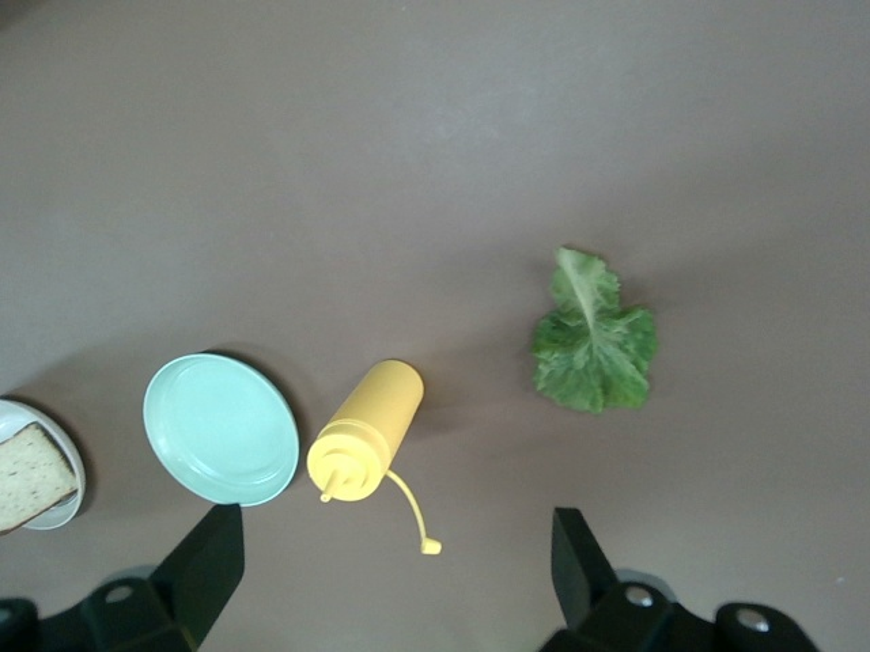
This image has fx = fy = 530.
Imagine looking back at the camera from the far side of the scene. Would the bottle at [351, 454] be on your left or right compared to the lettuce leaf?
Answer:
Right.
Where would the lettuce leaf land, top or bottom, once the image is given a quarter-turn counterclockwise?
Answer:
Top.
